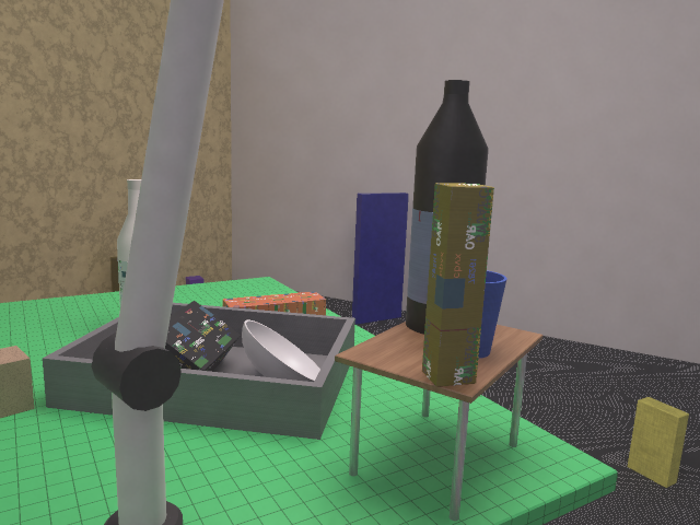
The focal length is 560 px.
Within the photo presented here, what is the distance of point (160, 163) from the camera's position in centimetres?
46.3

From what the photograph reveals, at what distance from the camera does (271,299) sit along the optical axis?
1.137 metres

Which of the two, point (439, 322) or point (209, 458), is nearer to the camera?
point (439, 322)

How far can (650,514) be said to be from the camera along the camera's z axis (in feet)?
6.531

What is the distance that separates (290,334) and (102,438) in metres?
0.382

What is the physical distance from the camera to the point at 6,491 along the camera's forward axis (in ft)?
2.019

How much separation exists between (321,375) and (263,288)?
74.5 centimetres

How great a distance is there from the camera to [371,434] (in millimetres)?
765

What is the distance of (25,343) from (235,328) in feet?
1.267

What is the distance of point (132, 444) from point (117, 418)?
0.026 m

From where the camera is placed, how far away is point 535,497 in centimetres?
64.3

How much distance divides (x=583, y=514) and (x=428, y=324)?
1.786 metres

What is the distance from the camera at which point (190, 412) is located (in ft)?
2.522

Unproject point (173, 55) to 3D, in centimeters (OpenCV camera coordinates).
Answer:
(-14.4, -16.9, 45.8)

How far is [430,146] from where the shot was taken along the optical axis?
0.667 metres

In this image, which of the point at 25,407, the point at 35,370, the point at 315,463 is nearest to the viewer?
the point at 315,463

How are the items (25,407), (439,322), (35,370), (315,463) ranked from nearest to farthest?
(439,322) → (315,463) → (25,407) → (35,370)

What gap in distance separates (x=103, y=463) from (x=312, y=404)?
0.260 meters

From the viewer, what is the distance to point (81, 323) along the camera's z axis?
45.63 inches

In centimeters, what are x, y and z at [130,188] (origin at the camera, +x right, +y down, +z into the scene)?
(-41.1, -13.8, 105.3)

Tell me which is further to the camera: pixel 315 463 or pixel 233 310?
pixel 233 310

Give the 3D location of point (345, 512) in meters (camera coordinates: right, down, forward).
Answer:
(-0.005, 0.268, 0.603)

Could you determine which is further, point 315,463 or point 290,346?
point 290,346
